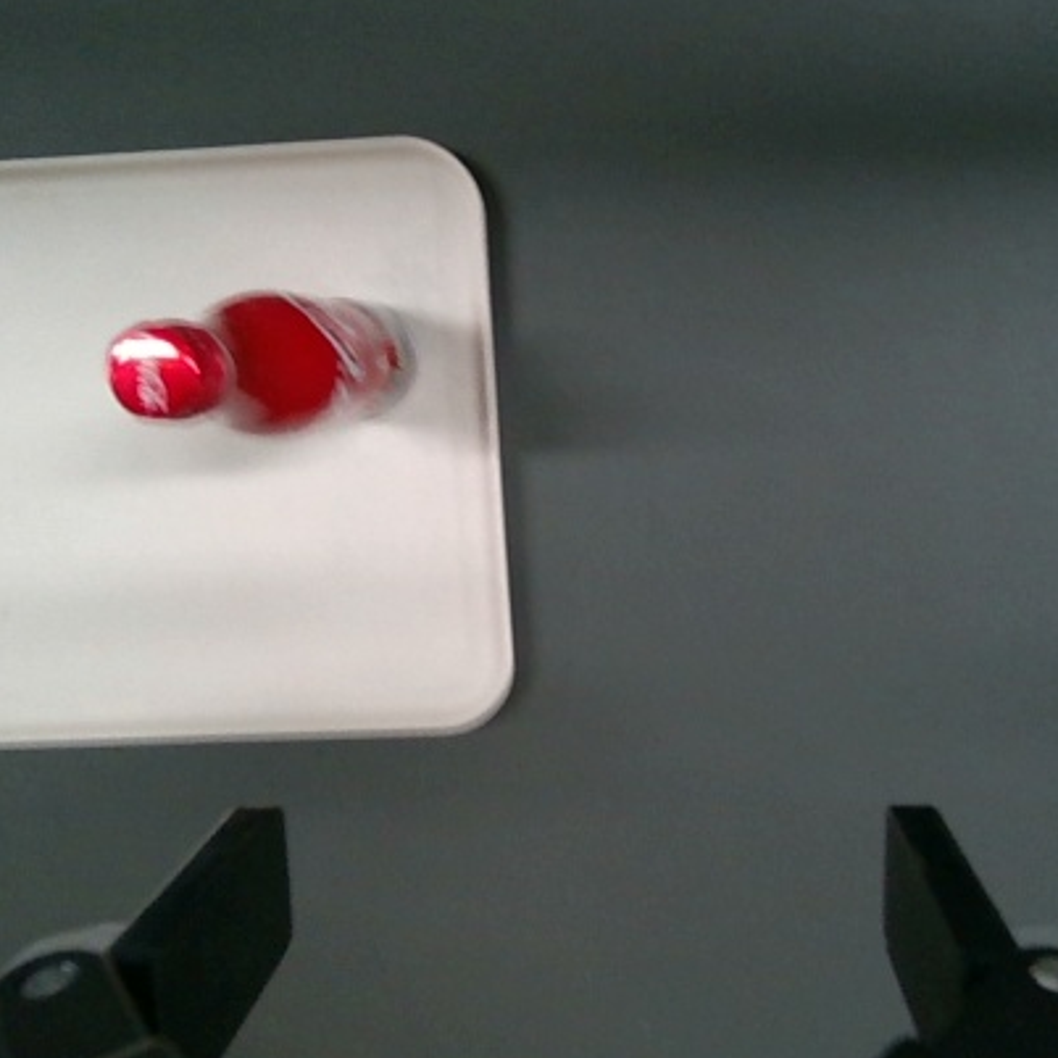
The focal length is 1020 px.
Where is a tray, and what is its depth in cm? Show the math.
Pixel: (103, 585)
Edges: (133, 155), (151, 742)
Apparent span = √((151 − 133)² + (742 − 155)²) = 587 px
Real span ≈ 27.0 cm
Distance = focal length × real span / apparent span = 1020 × 27.0 / 587 = 46.9 cm
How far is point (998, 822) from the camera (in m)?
0.477
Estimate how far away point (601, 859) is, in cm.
48.1
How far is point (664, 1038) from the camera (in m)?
0.492
